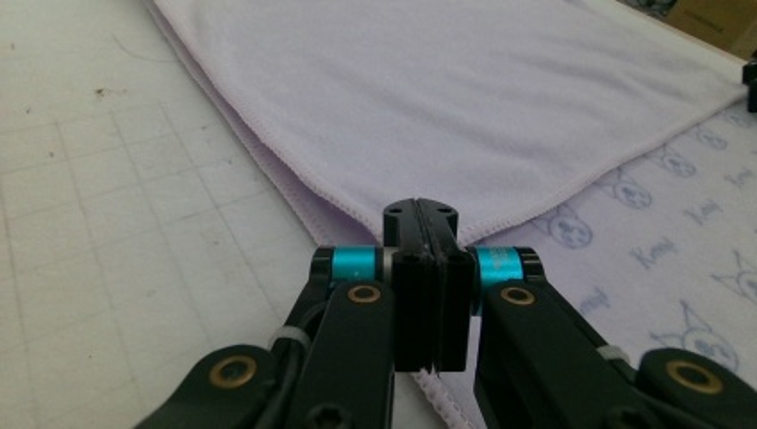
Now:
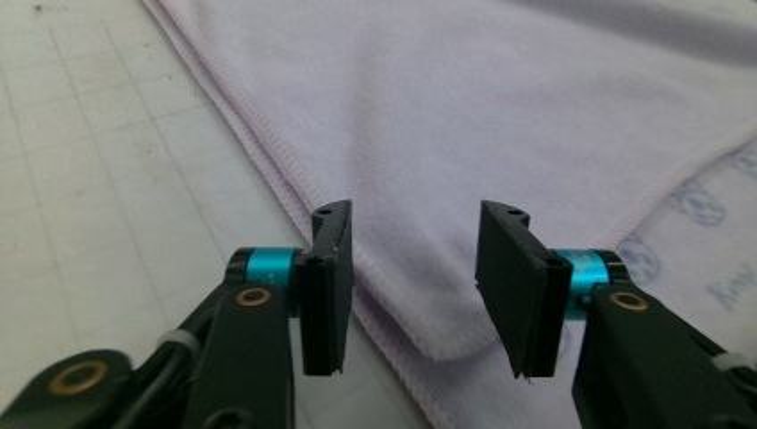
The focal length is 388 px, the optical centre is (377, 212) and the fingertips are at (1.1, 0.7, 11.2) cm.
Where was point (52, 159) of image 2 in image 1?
[121, 254]
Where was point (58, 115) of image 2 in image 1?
[124, 204]
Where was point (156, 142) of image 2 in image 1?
[223, 232]
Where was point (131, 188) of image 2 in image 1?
[203, 286]
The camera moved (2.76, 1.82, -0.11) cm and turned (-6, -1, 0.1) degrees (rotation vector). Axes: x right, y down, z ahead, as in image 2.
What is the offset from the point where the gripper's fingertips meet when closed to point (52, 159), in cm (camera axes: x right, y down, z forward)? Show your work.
Match in image 1: (121, 254)
Lens distortion: small
With the camera's turn undone = (121, 254) rotated by (6, 1, -0.1) degrees = (132, 213)
Parallax in x = 132 - 52 = 80 px
Pixels from centre = 132 - 377 = -245 px
Depth = (focal length * move right - pixels from centre * move ahead) / parallax = (388 * 2.76 - (-245) * (-0.11)) / 80 = (1070.88 - 26.95) / 80 = 1043.93 / 80 = 13.0 cm
Right of the camera = (x - centre x) * depth / focal length = (52 - 377) * 13.0 / 388 = -10.9 cm
Down from the camera = (y - centre y) * depth / focal length = (159 - 212) * 13.0 / 388 = -1.8 cm
Offset = (right, down, depth) - fingertips = (-10.9, -1.8, 13.0) - (1.1, 0.7, 11.2) = (-12.0, -2.5, 1.8) cm
If I closed now, would that point be between the fingertips? no
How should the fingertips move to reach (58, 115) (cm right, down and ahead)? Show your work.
Match in image 1: (124, 204)
Lens distortion: small
With the camera's turn undone = (124, 204) rotated by (6, 1, -0.1) degrees = (132, 164)
Parallax in x = 132 - 58 = 74 px
Pixels from centre = 132 - 377 = -245 px
Depth = (focal length * move right - pixels from centre * move ahead) / parallax = (388 * 2.76 - (-245) * (-0.11)) / 74 = (1070.88 - 26.95) / 74 = 1043.93 / 74 = 14.1 cm
Right of the camera = (x - centre x) * depth / focal length = (58 - 377) * 14.1 / 388 = -11.6 cm
Down from the camera = (y - centre y) * depth / focal length = (115 - 212) * 14.1 / 388 = -3.5 cm
Offset = (right, down, depth) - fingertips = (-11.6, -3.5, 14.1) - (1.1, 0.7, 11.2) = (-12.7, -4.2, 2.9) cm
If I closed now, would that point be between the fingertips? no
